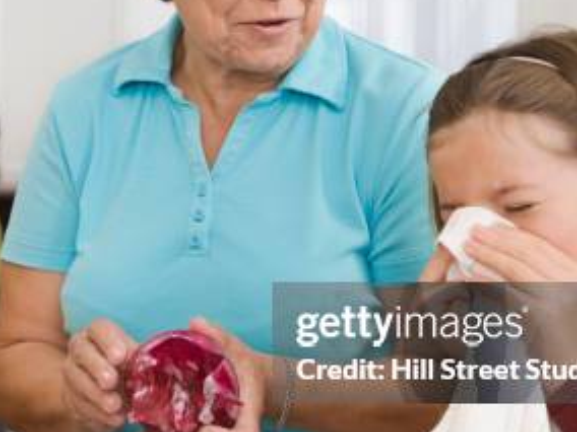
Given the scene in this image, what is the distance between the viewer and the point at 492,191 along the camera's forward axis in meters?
1.35

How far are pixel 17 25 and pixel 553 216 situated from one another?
3609mm

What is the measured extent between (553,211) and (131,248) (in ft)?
1.53

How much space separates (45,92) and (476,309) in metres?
3.53

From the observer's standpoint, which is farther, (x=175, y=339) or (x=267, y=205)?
(x=267, y=205)

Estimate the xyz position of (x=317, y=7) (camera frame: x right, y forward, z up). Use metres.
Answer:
(0.03, 1.57, 0.21)

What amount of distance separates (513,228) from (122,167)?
1.78 ft

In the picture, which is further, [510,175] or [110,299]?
[110,299]

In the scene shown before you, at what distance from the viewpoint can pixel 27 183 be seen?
5.63ft

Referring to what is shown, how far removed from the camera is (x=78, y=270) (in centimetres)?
164

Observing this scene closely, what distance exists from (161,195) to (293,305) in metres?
0.18

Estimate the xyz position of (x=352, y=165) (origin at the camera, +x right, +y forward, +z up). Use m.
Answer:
(0.06, 1.59, 0.05)

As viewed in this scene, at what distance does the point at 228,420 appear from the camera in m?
1.34

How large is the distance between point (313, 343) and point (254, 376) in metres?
0.21

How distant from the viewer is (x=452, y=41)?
4.12 m

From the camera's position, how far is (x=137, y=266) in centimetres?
162

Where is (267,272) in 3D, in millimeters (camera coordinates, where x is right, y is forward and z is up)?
(-21, 1591, -57)

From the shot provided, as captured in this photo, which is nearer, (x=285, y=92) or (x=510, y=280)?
(x=510, y=280)

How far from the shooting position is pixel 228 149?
5.34ft

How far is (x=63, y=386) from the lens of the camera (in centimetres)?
155

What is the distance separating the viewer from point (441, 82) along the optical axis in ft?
5.31
